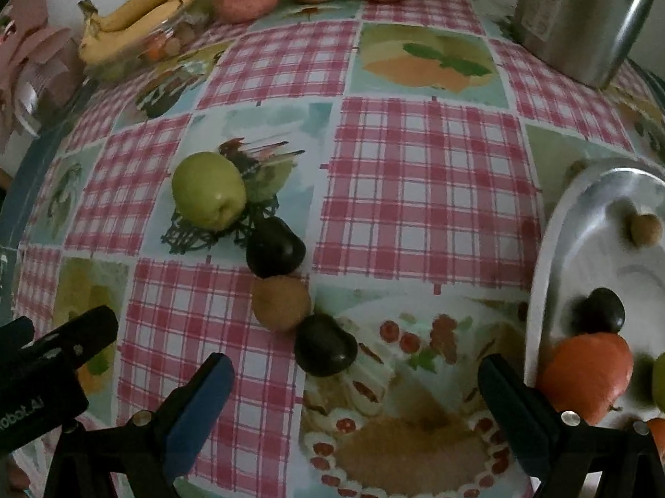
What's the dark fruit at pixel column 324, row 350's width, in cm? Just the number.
2.6
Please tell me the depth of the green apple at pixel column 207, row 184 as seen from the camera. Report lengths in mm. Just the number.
126
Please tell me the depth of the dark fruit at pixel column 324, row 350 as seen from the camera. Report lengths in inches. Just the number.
4.5
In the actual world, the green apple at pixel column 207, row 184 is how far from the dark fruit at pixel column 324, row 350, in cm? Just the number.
9.6
